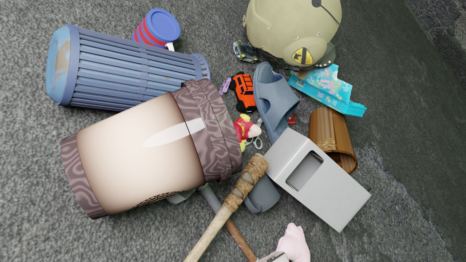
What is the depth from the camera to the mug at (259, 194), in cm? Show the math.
Edge pixels: (247, 208), (274, 185)
True size parallel to the image plane ≈ 7.4 cm
Size in the image = √((274 − 247)² + (208 − 185)²) = 35 px
Focal length ≈ 330 px
Depth = focal length × true size ÷ size in the image = 330 × 7.4 ÷ 35 = 69.8 cm
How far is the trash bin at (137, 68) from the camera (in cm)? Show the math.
Edge pixels: (50, 44), (210, 79)
True size parallel to the image plane ≈ 28.9 cm
Size in the image = √((210 − 50)² + (79 − 44)²) = 164 px
Depth = focal length × true size ÷ size in the image = 330 × 28.9 ÷ 164 = 58.2 cm
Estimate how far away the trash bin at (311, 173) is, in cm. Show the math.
Edge pixels: (272, 144), (355, 214)
True size parallel to the image plane ≈ 25.6 cm
Size in the image = √((355 − 272)² + (214 − 144)²) = 109 px
Depth = focal length × true size ÷ size in the image = 330 × 25.6 ÷ 109 = 77.5 cm
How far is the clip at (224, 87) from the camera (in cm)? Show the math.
Edge pixels: (230, 77), (220, 95)
True size parallel to the image plane ≈ 5.0 cm
Size in the image = √((230 − 220)² + (95 − 77)²) = 21 px
Depth = focal length × true size ÷ size in the image = 330 × 5.0 ÷ 21 = 78.6 cm
